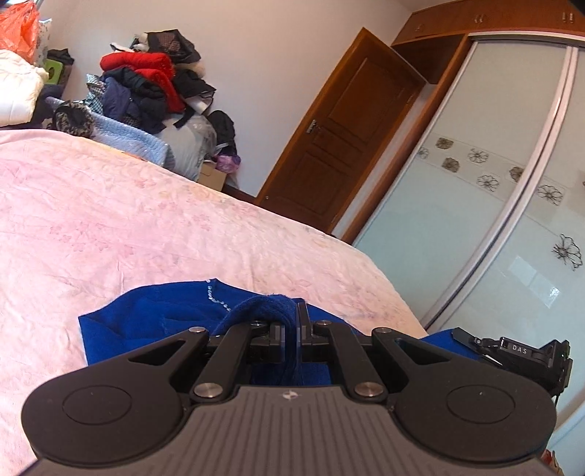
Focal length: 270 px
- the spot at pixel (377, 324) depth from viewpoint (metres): 0.589
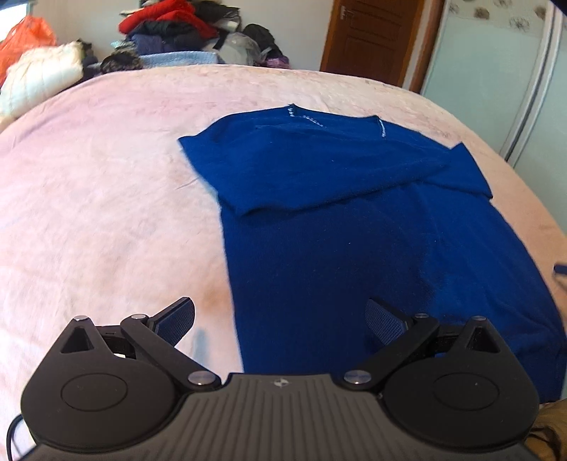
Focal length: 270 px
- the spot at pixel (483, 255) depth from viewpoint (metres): 0.219
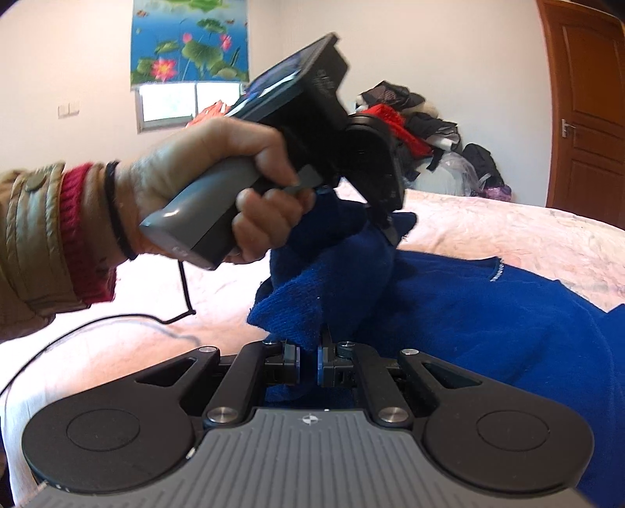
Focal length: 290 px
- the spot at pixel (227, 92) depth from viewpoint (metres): 2.422
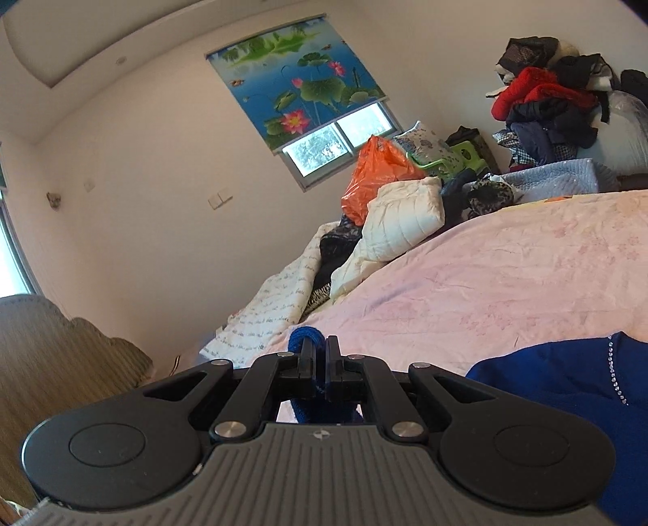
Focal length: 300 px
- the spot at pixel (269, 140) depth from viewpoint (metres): 2.268
